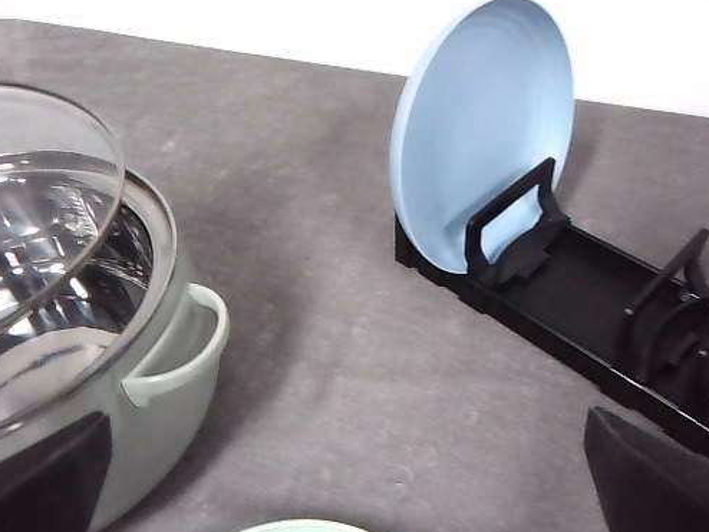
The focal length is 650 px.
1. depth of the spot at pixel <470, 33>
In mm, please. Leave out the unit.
448
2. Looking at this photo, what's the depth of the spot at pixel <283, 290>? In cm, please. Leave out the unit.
53.3
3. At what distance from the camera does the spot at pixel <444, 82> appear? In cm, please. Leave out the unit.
44.8
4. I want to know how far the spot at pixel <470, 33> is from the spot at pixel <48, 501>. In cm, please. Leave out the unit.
42.2
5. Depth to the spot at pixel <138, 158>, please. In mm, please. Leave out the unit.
674
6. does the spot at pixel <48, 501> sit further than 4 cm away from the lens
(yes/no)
Yes
